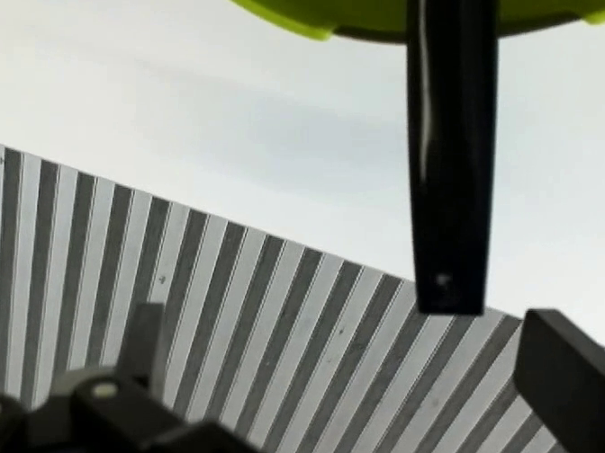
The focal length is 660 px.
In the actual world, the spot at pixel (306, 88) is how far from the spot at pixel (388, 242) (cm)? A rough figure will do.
8cm

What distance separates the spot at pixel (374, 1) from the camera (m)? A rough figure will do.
About 0.20m from the camera.

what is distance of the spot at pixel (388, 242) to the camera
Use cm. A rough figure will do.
Depth: 31cm.

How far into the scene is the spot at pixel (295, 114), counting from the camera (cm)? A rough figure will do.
Approximately 28cm.

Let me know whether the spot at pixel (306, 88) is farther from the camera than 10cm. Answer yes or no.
Yes

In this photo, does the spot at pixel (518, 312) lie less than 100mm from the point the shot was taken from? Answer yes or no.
No

